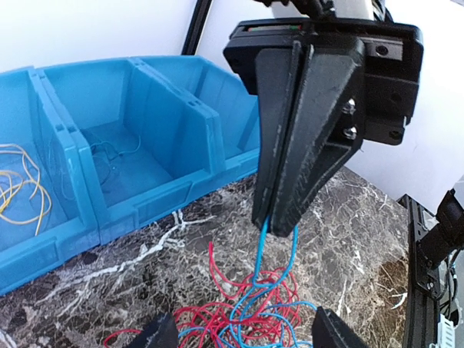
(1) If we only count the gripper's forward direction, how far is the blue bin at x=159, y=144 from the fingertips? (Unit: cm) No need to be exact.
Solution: 28 cm
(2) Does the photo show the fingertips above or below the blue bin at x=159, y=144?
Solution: Below
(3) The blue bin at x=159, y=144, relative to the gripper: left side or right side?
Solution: Left
